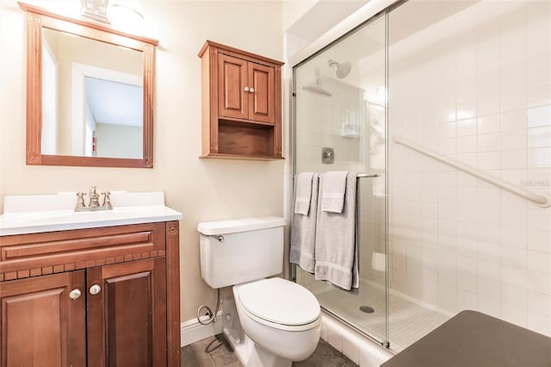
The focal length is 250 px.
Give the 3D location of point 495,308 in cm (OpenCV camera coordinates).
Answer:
(141, 80, 162)

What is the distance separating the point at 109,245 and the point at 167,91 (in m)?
0.94

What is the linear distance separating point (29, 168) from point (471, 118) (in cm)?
259

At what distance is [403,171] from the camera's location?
209 cm

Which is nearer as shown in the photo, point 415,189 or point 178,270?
point 178,270

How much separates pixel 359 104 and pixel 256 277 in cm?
124

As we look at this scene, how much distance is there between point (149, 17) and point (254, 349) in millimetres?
1899

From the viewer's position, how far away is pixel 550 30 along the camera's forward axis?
4.67 ft

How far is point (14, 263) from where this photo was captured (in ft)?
2.65

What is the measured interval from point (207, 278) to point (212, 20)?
1605 mm

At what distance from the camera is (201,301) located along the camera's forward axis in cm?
160

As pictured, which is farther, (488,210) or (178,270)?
(488,210)

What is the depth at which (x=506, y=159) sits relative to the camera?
159 cm

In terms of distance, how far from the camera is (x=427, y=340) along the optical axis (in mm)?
472

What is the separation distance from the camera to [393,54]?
2098mm

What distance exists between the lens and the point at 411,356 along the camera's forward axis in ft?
1.38

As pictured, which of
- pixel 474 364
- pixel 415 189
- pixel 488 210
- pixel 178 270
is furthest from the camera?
pixel 415 189

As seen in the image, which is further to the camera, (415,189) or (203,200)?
(415,189)

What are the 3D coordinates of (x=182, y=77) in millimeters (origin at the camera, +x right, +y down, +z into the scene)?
(-562, -645, 1541)

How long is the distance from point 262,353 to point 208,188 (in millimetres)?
960

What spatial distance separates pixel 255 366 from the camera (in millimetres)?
1272

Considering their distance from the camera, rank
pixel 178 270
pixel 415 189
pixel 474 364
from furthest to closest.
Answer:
pixel 415 189 → pixel 178 270 → pixel 474 364

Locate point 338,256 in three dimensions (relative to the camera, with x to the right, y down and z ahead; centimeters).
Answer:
(36, 41, 143)
